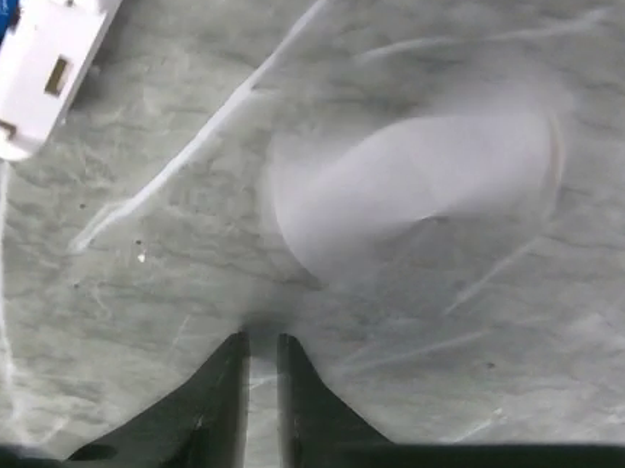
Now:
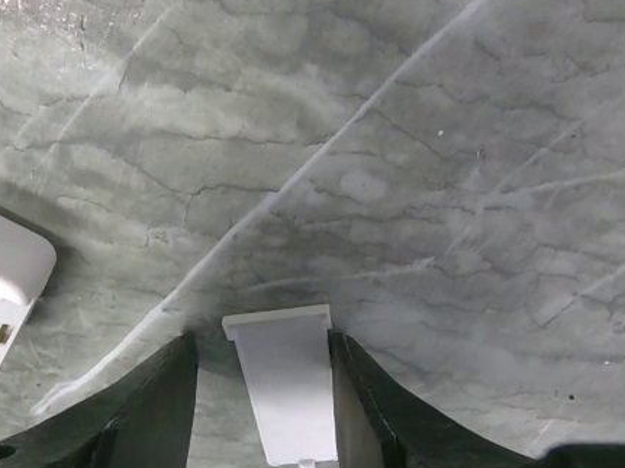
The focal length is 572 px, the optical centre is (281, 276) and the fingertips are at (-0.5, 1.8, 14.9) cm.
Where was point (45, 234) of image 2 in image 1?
out of view
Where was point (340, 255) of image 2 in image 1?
[489, 2]
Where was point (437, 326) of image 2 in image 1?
[589, 119]
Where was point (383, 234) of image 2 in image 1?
out of view
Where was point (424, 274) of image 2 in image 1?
[588, 35]
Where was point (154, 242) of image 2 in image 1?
out of view
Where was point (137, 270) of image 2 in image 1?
[225, 21]
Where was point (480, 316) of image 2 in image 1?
out of view
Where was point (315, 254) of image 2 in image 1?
out of view
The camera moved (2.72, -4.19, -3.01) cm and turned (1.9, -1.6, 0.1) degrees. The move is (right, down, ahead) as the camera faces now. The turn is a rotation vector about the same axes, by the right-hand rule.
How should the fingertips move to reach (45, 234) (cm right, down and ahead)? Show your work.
Same point in image 1: out of view, so can't triangulate
Depth by eye: about 13.0 cm
Right of the camera = (x - centre x) * depth / focal length = (45 - 281) * 13.0 / 572 = -5.4 cm
Down from the camera = (y - centre y) * depth / focal length = (234 - 276) * 13.0 / 572 = -1.0 cm
From the fingertips = (right, down, depth) - fingertips = (-5.4, -1.0, 13.0) - (-0.5, 1.8, 14.9) = (-4.9, -2.8, -1.9) cm
Between the fingers? no
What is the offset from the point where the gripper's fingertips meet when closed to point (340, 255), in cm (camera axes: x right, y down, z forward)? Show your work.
Same point in image 1: (489, 2)
Lens distortion: small
Corrected for the turn = (489, 2) rotated by (-1.9, 1.6, -0.1) degrees = (503, 22)
Shift in y = 22 - 255 = -233 px
Pixels from centre = 22 - 276 = -254 px
Depth = (focal length * move down - pixels from centre * move ahead) / shift = (572 * (-4.19) - (-254) * (-3.01)) / (-233) = (-2396.68 - 764.54) / (-233) = -3161.22 / (-233) = 13.6 cm
Right of the camera = (x - centre x) * depth / focal length = (340 - 281) * 13.6 / 572 = 1.4 cm
Down from the camera = (y - centre y) * depth / focal length = (255 - 276) * 13.6 / 572 = -0.5 cm
From the fingertips = (right, down, depth) - fingertips = (1.4, -0.5, 13.6) - (-0.5, 1.8, 14.9) = (1.9, -2.3, -1.3) cm
Between the fingers? no
